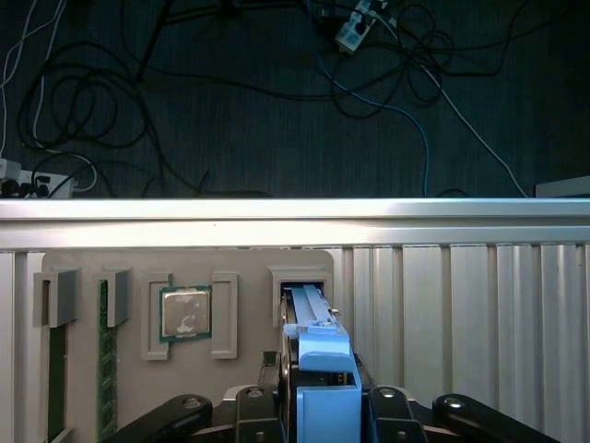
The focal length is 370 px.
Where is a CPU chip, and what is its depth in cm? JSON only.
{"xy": [185, 305], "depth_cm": 24.7}
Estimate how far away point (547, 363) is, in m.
0.298
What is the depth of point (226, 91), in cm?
110.6
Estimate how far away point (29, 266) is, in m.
0.261
